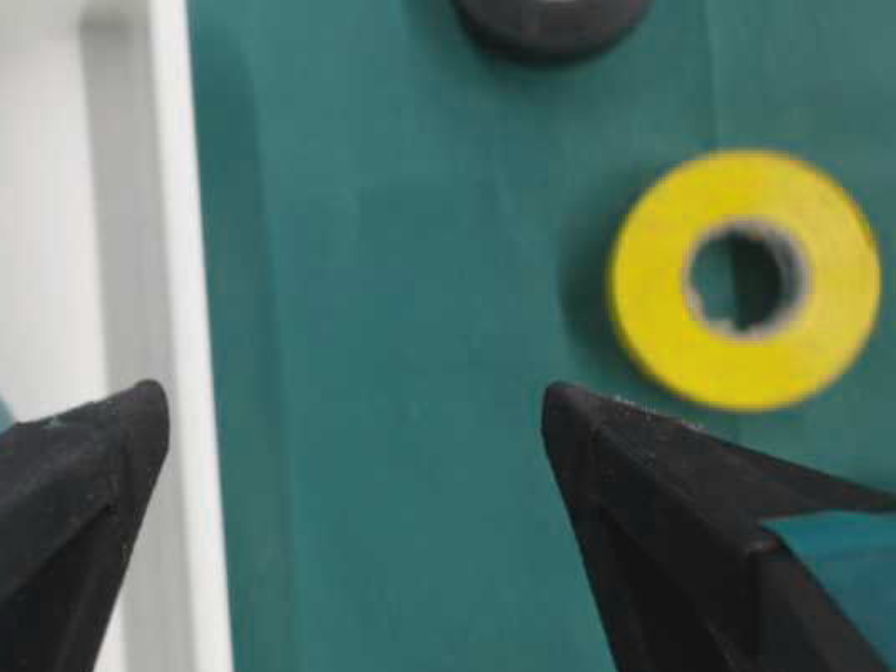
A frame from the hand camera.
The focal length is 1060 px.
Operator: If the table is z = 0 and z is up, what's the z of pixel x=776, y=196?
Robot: 19 mm
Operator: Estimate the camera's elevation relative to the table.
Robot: 329 mm
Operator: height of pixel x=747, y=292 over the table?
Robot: 0 mm
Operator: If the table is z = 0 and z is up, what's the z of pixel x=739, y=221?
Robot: 18 mm
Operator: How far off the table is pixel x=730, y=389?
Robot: 18 mm
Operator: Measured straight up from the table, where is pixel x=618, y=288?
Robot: 18 mm
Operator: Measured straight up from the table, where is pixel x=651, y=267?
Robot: 18 mm
